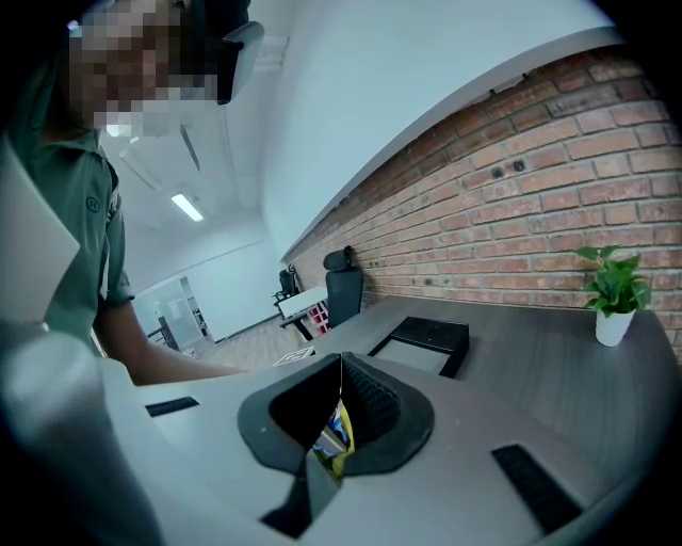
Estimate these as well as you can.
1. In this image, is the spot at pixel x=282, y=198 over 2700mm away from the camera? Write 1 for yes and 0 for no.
0
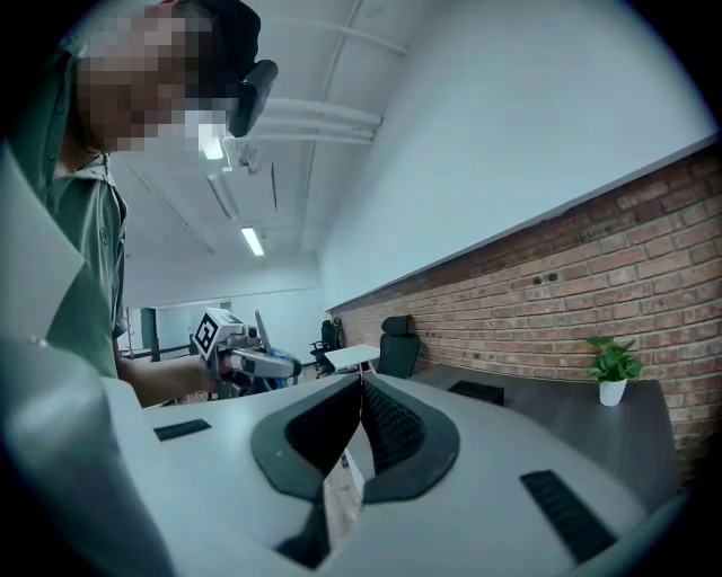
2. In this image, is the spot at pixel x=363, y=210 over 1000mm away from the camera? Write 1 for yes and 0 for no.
1
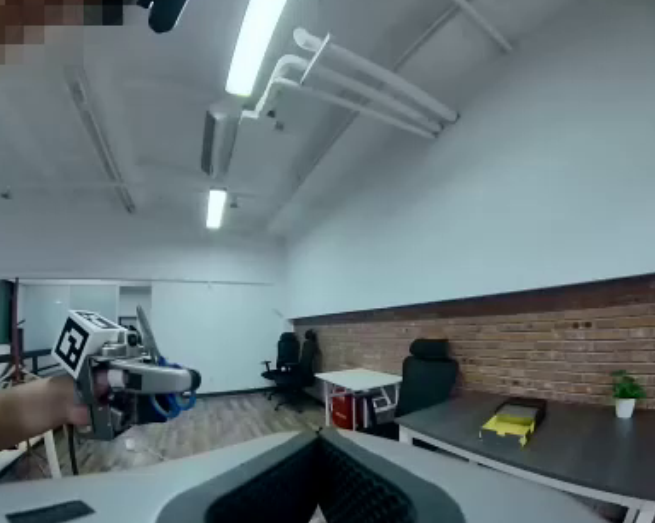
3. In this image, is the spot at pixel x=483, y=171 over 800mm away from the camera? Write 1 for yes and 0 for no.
1
